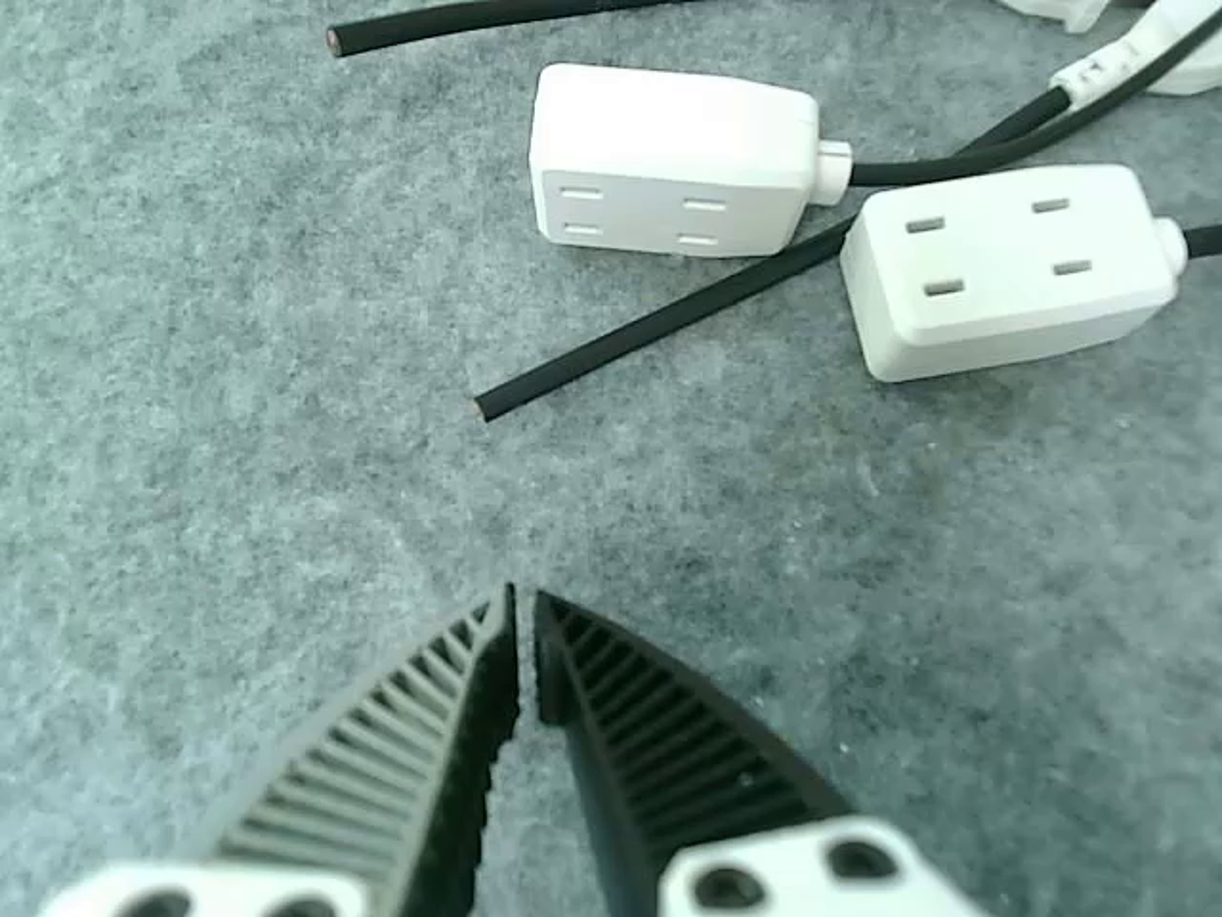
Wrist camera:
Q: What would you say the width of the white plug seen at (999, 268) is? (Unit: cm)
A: approx. 3.2 centimetres
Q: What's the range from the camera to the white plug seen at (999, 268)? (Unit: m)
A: approx. 0.143 metres
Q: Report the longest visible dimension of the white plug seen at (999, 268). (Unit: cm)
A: approx. 5.7 centimetres
